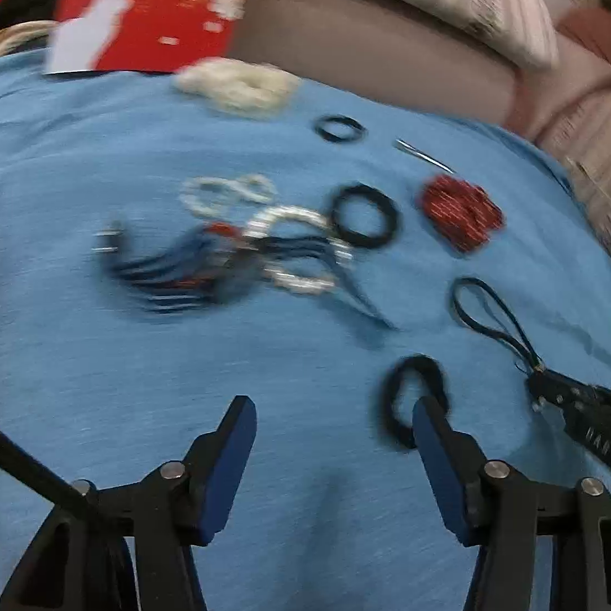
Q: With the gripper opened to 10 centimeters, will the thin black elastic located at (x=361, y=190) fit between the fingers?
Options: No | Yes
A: Yes
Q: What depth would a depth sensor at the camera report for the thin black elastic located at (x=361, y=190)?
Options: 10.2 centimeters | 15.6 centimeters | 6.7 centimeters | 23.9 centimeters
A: 23.9 centimeters
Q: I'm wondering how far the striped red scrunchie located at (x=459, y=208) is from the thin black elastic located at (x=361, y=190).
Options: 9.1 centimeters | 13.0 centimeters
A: 9.1 centimeters
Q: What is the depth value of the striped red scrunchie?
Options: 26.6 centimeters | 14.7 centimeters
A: 26.6 centimeters
